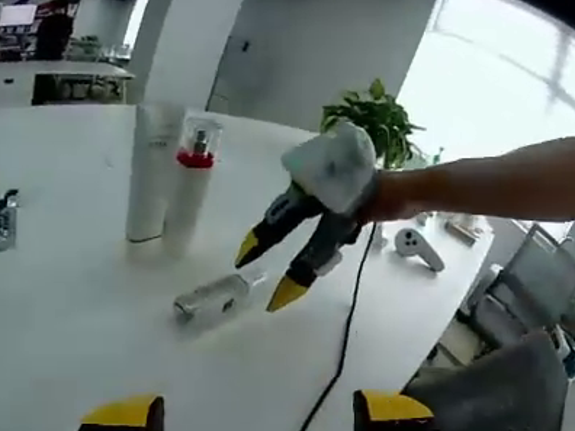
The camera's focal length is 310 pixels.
**Question:** Of the white controller at pixel 418,245 and pixel 323,96, which lies nearer to the camera?
(a) pixel 323,96
(b) the white controller at pixel 418,245
**Answer:** (b)

**Question:** I want to know how far the plant at pixel 376,124 is from the camera.
(a) 0.62m
(b) 0.36m
(c) 1.81m
(d) 1.05m
**Answer:** (d)

**Question:** Which is the far one, pixel 439,324 or pixel 64,89?
(a) pixel 64,89
(b) pixel 439,324
**Answer:** (a)

**Question:** If you measured straight from the plant at pixel 376,124 to pixel 418,192 with a ruler, what would you get?
(a) 0.48m
(b) 0.82m
(c) 0.17m
(d) 0.29m
**Answer:** (b)

**Question:** Which one is more in the foreground, pixel 288,19 or pixel 108,174?
(a) pixel 108,174
(b) pixel 288,19
**Answer:** (a)

**Question:** Estimate depth: pixel 418,192.
(a) 0.32m
(b) 0.48m
(c) 0.21m
**Answer:** (a)

